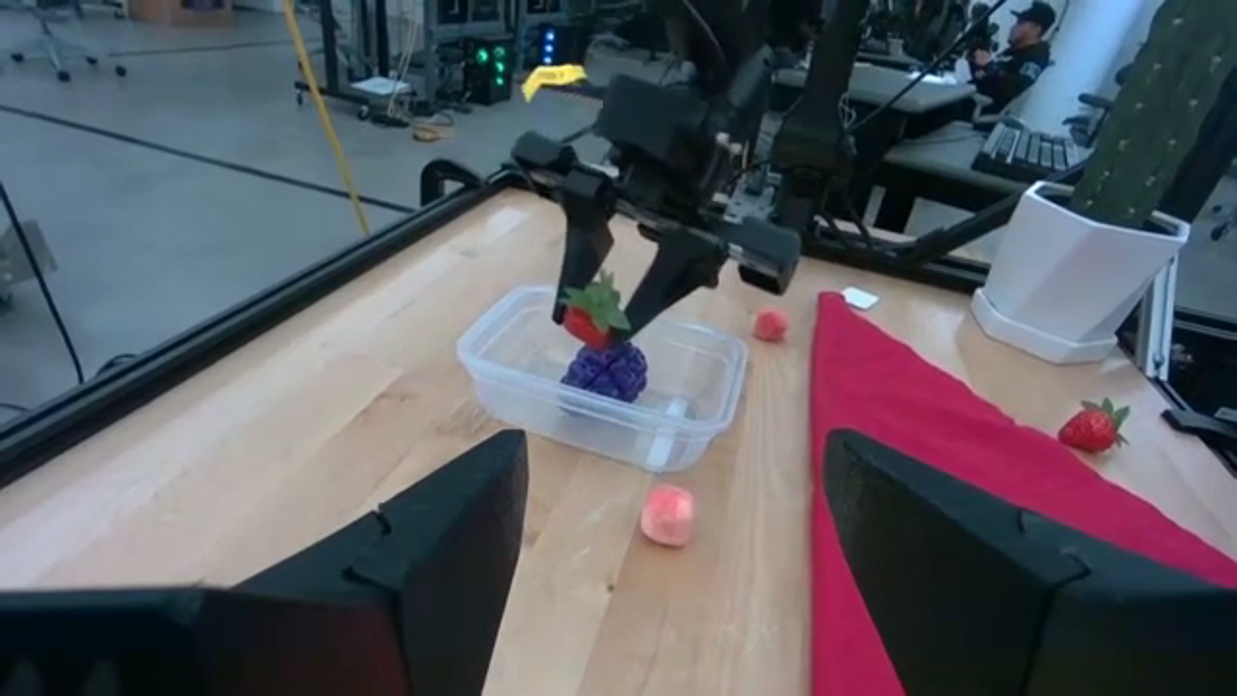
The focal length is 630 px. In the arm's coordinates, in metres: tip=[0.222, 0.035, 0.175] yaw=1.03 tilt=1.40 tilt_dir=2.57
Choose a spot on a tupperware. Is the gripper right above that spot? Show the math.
Tupperware: at (604, 379)
Going straight down, the gripper lands: below the image
Offset right in the image ≈ -0.001 m
Offset up in the image ≈ 0.251 m
Image right, in the arm's axes = (cos(yaw), sin(yaw)) = (cos(1.03), sin(1.03)) = (0.515, 0.857)
Image up, in the arm's axes = (-sin(yaw), cos(yaw)) = (-0.857, 0.515)
Move = offset right × image right + offset up × image up = -0.001 × (0.515, 0.857) + 0.251 × (-0.857, 0.515) = (-0.216, 0.128) m
Target = tip + move = (0.222, 0.035) + (-0.216, 0.128) = (0.006, 0.163) m
Length of the move = √((-0.216)² + 0.128²) = 0.251 m
Lined up (within 0.02 m)? 0.251 ≥ 0.02, so no
